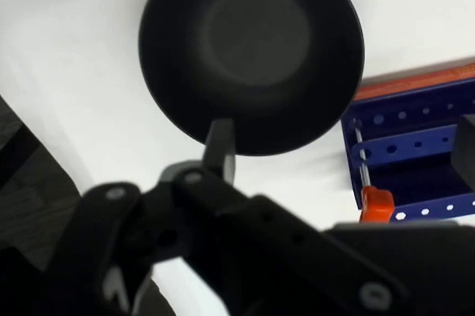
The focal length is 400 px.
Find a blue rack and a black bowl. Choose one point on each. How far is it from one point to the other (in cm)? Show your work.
Blue rack: at (421, 142), depth ≈ 36.0 cm
Black bowl: at (255, 33), depth ≈ 37.4 cm
Difference in the image plane ≈ 18.2 cm
Depth difference = 37.4 - 36.0 = 1.4 cm
Distance = √(difference in the image plane² + depth difference²) = √(18.2² + 1.4²) = 18.3 cm
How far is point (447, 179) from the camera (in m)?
0.392
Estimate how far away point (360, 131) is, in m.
0.394
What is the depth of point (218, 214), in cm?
9.4
